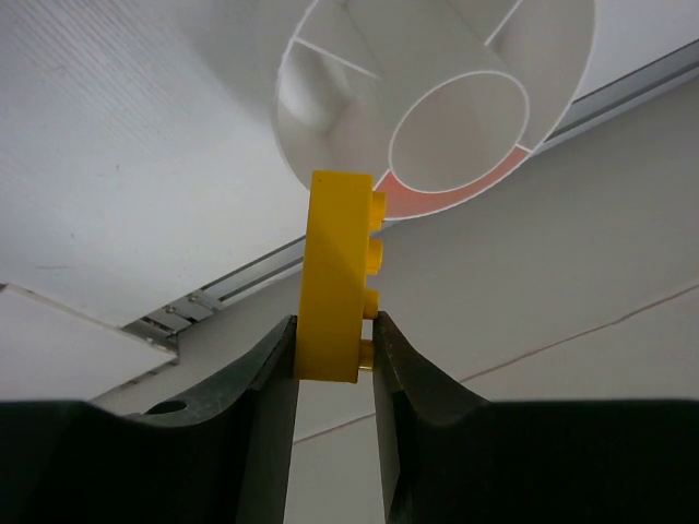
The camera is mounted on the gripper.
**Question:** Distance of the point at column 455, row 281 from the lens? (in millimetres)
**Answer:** 411 mm.

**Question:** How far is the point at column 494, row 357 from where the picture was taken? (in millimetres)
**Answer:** 371 mm.

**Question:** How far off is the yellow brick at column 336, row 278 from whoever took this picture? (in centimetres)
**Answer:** 12.9 cm.

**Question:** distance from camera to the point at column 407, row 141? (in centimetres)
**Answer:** 21.1 cm.

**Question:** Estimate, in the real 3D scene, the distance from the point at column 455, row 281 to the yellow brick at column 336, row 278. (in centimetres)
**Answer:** 30.1 cm.

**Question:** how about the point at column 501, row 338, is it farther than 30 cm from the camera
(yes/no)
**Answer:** Yes.

